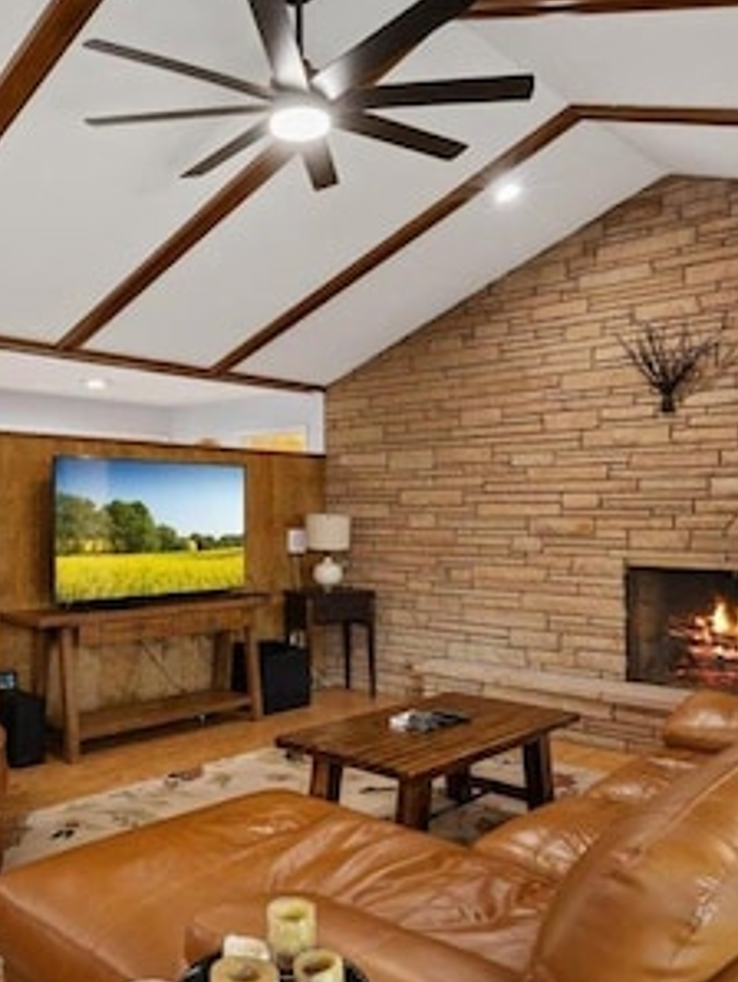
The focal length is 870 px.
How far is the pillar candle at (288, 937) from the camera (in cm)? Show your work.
Edges: (291, 895), (291, 971)
Actual size: about 11.4 cm
Size in pixels = 971 - 895 = 76 px
Distance from the camera = focal length * actual size / size in pixels = 870 * 11.4 / 76 = 130.5 cm
